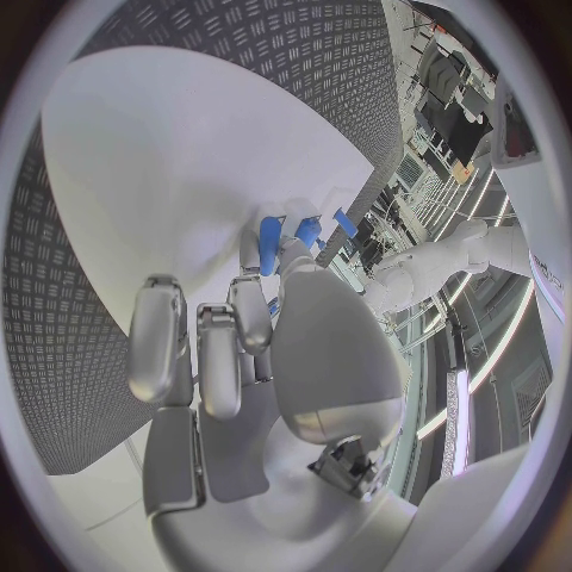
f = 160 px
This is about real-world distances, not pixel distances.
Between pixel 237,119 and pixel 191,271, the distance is 3.2 inches.
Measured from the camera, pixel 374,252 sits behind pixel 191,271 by 55.7 inches.
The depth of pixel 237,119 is 2.3 inches.
